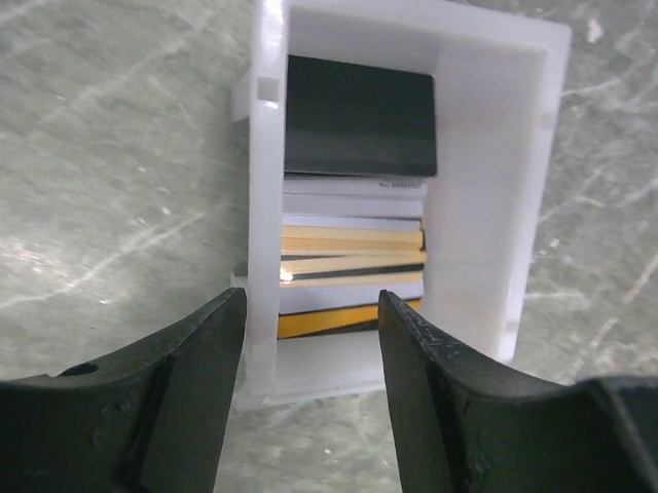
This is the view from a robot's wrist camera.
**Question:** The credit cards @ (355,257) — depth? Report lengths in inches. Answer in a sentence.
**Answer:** Along the camera's viewing axis, the credit cards @ (355,257) are 8.3 inches out.

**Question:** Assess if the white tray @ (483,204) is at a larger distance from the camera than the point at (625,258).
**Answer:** No

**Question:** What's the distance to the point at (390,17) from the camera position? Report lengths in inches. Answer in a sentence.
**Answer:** Looking through the camera, the point at (390,17) is about 5.3 inches away.

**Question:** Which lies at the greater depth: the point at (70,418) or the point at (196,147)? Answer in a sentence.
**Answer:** Of the point at (70,418) and the point at (196,147), the one with the larger depth is the point at (196,147).

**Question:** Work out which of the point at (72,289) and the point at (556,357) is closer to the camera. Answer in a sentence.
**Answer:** For the point at (72,289) versus the point at (556,357), closer to the camera is the point at (72,289).

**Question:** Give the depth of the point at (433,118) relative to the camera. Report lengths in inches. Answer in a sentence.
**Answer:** The distance between the camera and the point at (433,118) comes out to 7.9 inches.

